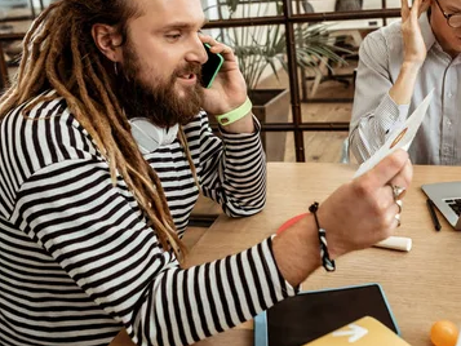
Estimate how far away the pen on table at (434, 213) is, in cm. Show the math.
Edges: (428, 198), (439, 231)
True span ~ 7.2 cm
Span in pixels = sqrt((439 - 428)**2 + (231 - 198)**2) = 35 px
Focal length ~ 530 px
Distance from the camera = focal length * true span / span in pixels = 530 * 7.2 / 35 = 109.0 cm
